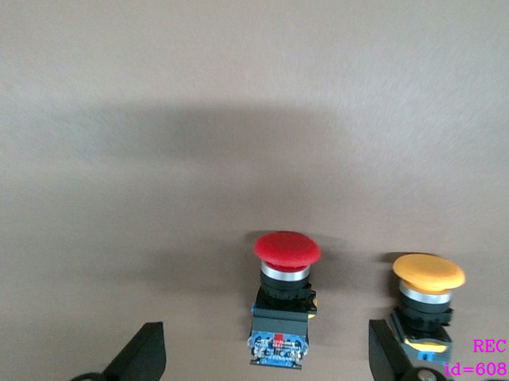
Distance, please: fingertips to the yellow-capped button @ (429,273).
9.7 centimeters

